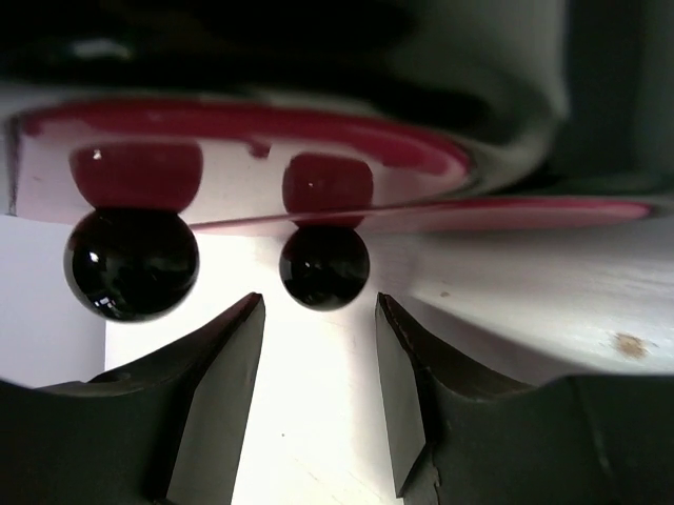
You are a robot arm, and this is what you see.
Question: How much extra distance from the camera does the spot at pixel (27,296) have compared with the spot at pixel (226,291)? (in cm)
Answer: approx. 34.9 centimeters

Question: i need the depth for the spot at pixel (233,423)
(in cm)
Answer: approx. 10.8 centimeters

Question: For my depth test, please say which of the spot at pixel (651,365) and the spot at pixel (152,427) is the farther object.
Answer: the spot at pixel (651,365)

